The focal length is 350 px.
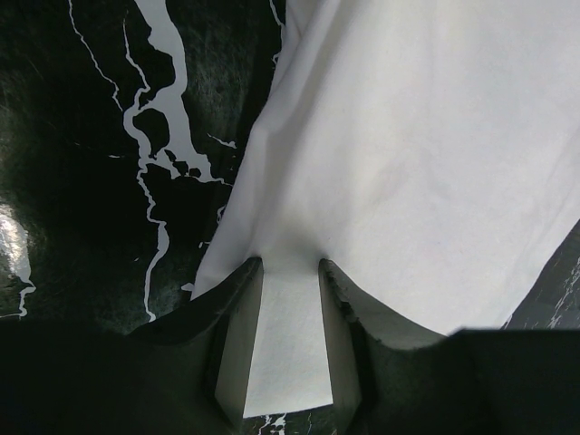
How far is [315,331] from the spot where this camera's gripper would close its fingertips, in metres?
0.039

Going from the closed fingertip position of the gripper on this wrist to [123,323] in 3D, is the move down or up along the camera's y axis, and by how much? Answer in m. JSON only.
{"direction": "down", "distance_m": 0.021}

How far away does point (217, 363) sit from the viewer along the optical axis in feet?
0.268

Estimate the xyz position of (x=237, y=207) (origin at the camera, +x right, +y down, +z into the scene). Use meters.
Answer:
(-0.020, -0.005, 0.130)

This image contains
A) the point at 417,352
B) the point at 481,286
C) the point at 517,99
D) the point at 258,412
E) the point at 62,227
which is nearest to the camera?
the point at 417,352

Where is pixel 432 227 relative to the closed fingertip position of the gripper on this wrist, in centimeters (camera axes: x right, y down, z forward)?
(7.1, -1.6, 2.3)

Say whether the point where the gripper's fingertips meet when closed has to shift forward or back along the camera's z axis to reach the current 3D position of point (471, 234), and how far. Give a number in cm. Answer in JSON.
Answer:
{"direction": "forward", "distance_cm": 3.6}

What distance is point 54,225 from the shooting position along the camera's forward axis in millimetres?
108

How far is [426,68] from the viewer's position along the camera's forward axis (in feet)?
0.427

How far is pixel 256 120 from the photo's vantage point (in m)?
0.123

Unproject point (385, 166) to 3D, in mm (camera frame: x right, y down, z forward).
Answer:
(38, -22, 143)

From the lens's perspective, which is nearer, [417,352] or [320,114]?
[417,352]

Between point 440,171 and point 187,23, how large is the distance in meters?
0.118

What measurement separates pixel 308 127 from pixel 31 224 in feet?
0.299

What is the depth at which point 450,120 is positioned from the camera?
0.147 m

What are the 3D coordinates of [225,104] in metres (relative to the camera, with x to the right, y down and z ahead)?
(-0.022, -0.039, 0.117)

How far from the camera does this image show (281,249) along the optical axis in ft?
0.456

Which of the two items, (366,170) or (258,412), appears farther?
(258,412)

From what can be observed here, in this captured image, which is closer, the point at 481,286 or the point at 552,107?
the point at 552,107

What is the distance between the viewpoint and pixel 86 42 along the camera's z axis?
0.092 metres

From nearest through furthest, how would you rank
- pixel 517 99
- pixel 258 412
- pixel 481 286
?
pixel 517 99
pixel 258 412
pixel 481 286

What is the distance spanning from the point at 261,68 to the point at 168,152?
42 millimetres

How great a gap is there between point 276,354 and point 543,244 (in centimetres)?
18.5

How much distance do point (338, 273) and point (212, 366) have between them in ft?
0.199

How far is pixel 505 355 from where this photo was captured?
0.033m

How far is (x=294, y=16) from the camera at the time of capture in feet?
0.369

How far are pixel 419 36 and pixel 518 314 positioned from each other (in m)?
0.358
